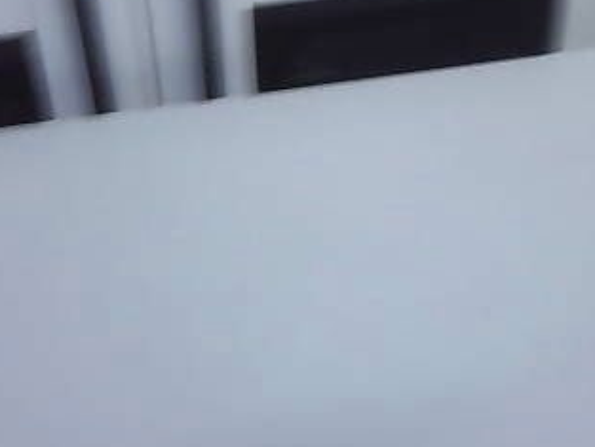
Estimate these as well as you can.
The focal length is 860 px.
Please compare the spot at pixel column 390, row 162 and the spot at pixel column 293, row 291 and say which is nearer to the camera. Looks like the spot at pixel column 293, row 291.
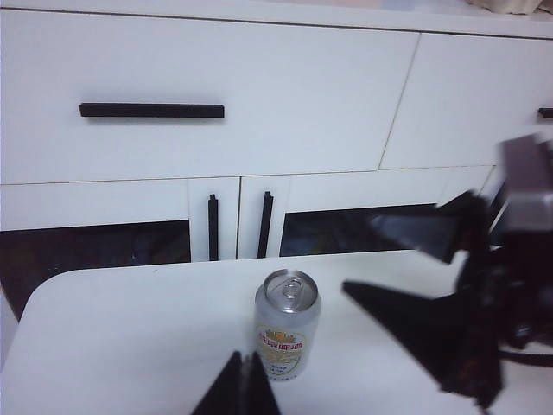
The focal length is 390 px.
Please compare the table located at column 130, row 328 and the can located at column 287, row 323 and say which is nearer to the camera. Looks like the can.
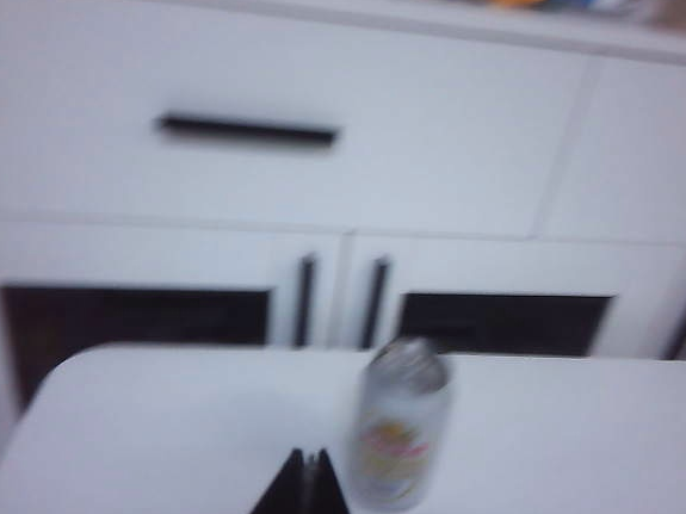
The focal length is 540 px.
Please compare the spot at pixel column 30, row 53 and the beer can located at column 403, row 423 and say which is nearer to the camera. Looks like the beer can located at column 403, row 423.
